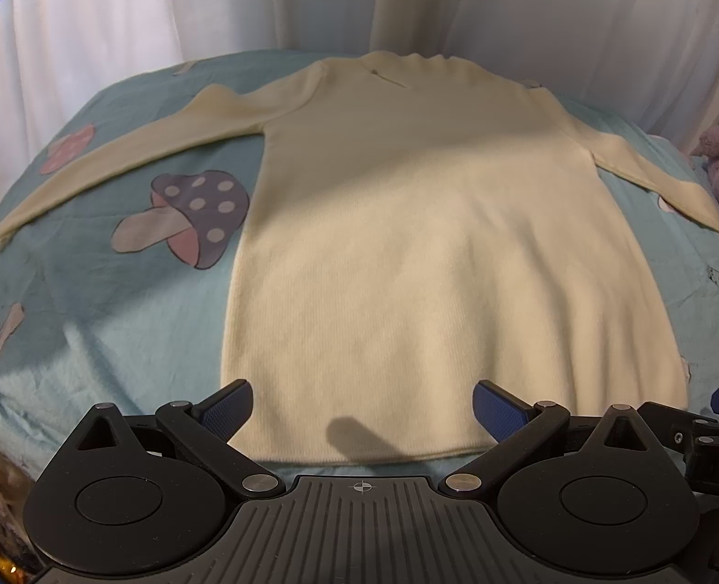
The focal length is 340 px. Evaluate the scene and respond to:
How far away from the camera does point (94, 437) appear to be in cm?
6.7

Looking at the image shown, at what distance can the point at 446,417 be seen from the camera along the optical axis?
0.187 m

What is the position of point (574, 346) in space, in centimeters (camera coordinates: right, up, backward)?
(15.6, -3.9, -21.4)

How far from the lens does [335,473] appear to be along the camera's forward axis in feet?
0.565

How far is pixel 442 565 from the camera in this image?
0.121ft

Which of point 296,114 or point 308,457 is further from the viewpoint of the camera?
point 296,114

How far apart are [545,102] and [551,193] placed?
24.2 cm

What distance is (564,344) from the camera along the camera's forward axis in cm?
21.0

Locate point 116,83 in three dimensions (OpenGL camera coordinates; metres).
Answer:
(-0.534, 0.463, -0.512)

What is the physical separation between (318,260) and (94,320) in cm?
19.5

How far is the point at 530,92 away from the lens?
1.450 feet

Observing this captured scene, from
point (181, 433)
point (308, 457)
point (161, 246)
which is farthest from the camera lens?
point (161, 246)

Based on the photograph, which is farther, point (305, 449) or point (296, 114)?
point (296, 114)

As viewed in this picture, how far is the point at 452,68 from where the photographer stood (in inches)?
17.96

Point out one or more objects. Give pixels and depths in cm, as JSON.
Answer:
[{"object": "bed", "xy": [106, 318], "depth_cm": 22.4}]

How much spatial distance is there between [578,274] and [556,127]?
0.269 metres

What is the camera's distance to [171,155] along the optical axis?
33.8cm

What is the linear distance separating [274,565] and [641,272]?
0.363m
